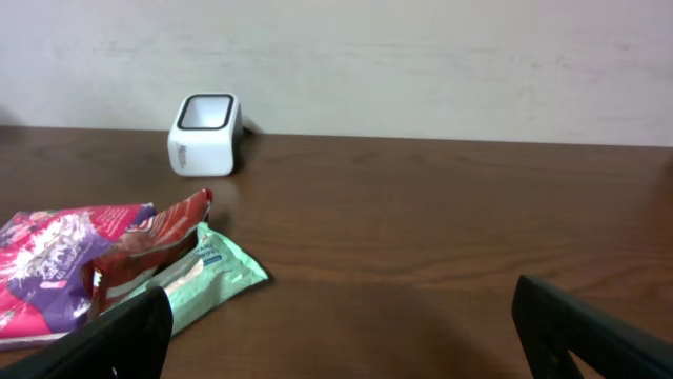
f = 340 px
Q: Is the green packet to your left, gripper-wise?
(A) Yes
(B) No
A: A
Q: How far away from the viewer does the green packet sit?
(A) 27.5 centimetres
(B) 47.7 centimetres
(C) 82.6 centimetres
(D) 15.9 centimetres
A: A
